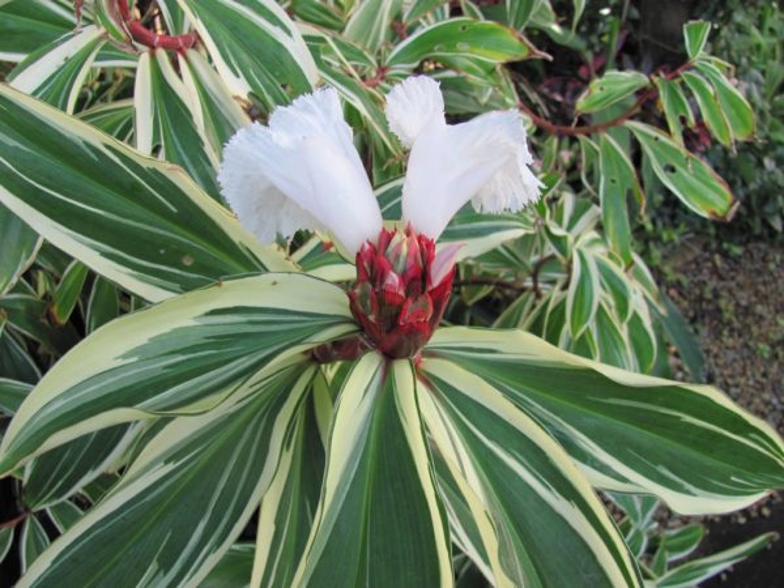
What's the depth of the inflorescence cone in this frame? Answer: It's 51.6 cm away.
I'm trying to tell which is farther from the camera, the ruffled white petal at (301, 174) or the green leaf at (171, 122). Answer: My answer is the green leaf.
Which of the two, the spot at pixel (606, 326) or the spot at pixel (395, 329), is further from the camera? Answer: The spot at pixel (606, 326) sits farther back.
For this image, is the spot at pixel (207, 393) less than 30 cm away from the camera? Answer: Nope
Can you tell how far the spot at pixel (370, 285) is from the camera? Answer: 52.2 cm from the camera.
